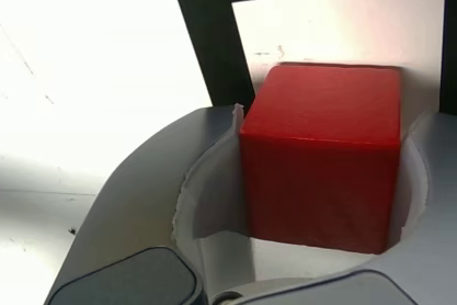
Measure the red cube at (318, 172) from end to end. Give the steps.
Actual span ≈ 5.4 cm
Edges: (314, 244), (324, 66)
Span in pixels = √((324 - 314)² + (244 - 66)²) = 178 px
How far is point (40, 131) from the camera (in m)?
0.205
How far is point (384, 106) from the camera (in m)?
0.112
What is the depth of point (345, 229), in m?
0.115
